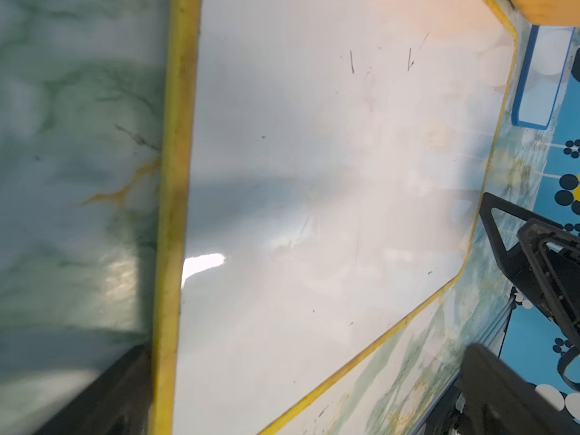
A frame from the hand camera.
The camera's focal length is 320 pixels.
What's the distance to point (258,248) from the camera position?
Roughly 0.121 meters from the viewpoint.
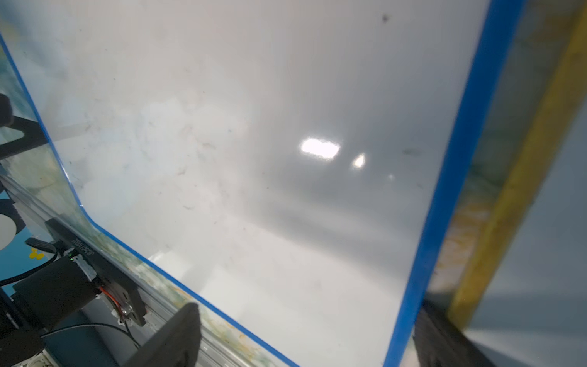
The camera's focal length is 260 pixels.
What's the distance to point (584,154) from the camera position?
Roughly 0.055 meters from the viewpoint.
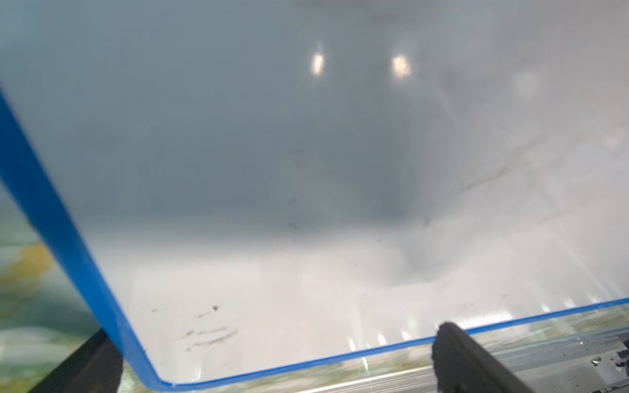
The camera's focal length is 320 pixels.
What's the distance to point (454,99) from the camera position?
Roughly 0.060 meters from the viewpoint.
